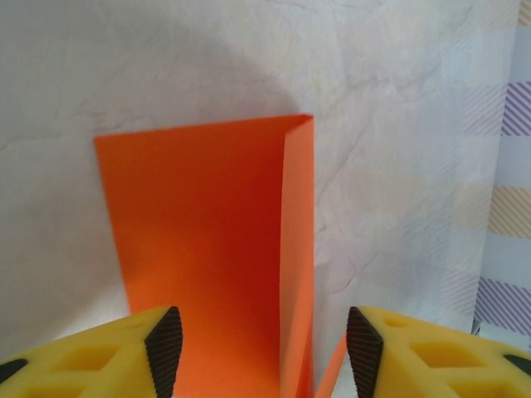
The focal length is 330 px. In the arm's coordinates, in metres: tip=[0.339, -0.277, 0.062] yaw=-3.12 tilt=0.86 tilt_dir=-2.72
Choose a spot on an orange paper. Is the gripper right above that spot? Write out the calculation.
Orange paper: at (207, 249)
Where the gripper would land: (192, 289)
Gap right in the picture ≈ 0.006 m
Gap up in the picture ≈ 0.014 m
Picture right, in the arm's axes = (cos(yaw), sin(yaw)) = (cos(-3.12), sin(-3.12)) = (-1.000, -0.022)
Picture up, in the arm's axes = (-sin(yaw), cos(yaw)) = (0.022, -1.000)
Move = gap right × picture right + gap up × picture up = 0.006 × (-1.000, -0.022) + 0.014 × (0.022, -1.000) = (-0.006, -0.014) m
Goal = tip + move = (0.339, -0.277) + (-0.006, -0.014) = (0.333, -0.291) m
Length of the move = √((-0.006)² + (-0.014)²) = 0.015 m
Lined up (within 0.02 m)? 0.015 < 0.02, so yes
